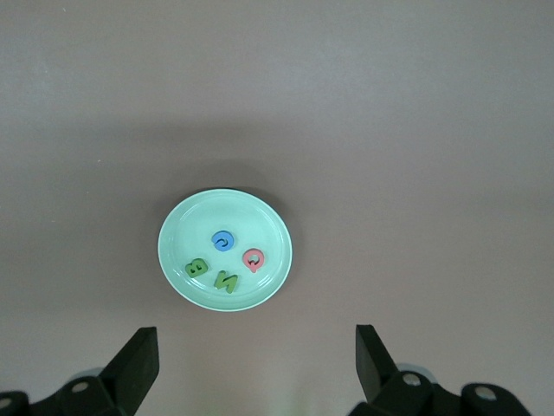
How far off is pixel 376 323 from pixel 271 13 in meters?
0.497

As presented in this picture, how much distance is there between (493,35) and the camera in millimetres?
433

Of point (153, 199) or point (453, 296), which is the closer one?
point (153, 199)

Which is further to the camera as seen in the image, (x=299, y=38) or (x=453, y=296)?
(x=453, y=296)

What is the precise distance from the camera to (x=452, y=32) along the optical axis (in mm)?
432

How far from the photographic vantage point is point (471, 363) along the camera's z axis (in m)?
0.594

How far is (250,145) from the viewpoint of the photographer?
1.554ft

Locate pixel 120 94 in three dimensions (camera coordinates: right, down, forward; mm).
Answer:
(-214, -156, 450)

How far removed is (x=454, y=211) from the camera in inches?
19.95

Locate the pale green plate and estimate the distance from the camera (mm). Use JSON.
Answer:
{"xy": [228, 204], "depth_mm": 495}

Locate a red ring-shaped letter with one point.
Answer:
(254, 259)

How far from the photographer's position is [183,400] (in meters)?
0.612

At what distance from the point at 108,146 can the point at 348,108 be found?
0.340m

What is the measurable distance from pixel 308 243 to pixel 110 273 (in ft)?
1.043

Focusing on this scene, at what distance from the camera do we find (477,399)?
9.3 cm

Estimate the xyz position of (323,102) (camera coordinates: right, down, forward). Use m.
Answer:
(0.061, -0.146, 0.457)

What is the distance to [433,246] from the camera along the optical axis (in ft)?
1.719

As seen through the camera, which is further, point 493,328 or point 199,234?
point 493,328

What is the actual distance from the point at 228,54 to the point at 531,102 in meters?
0.420
